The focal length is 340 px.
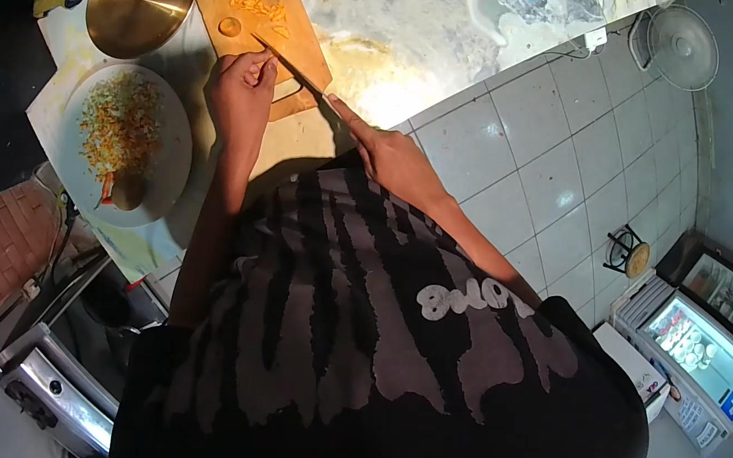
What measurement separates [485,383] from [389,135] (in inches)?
11.53

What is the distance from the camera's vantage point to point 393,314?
224 mm

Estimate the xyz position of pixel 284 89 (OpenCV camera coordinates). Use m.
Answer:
(-0.113, -0.197, 0.441)

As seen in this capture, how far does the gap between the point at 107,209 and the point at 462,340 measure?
21.55 inches

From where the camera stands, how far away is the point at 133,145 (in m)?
0.396

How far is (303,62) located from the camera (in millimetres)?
412

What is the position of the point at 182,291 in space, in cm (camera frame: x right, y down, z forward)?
(-21.9, 7.7, 36.2)

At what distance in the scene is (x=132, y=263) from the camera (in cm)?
48.8

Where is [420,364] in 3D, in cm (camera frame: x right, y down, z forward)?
(3.3, 8.0, 19.0)

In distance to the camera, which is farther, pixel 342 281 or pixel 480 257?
pixel 480 257

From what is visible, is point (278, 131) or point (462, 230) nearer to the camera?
point (462, 230)

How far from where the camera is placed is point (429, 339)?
20.8 centimetres

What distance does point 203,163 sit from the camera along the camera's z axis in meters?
0.452

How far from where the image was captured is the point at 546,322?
0.216 m

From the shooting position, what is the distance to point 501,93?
1.398m

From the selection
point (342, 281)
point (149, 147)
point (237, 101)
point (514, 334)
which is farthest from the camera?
point (149, 147)

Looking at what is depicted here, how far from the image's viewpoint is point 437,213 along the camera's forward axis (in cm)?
37.8

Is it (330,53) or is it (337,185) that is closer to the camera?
(337,185)

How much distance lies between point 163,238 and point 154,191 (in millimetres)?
86

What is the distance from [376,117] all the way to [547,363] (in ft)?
1.307

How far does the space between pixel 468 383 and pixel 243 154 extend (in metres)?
0.342

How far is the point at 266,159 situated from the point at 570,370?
0.446 m

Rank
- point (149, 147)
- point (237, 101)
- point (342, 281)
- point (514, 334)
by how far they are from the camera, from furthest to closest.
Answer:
point (149, 147)
point (237, 101)
point (342, 281)
point (514, 334)
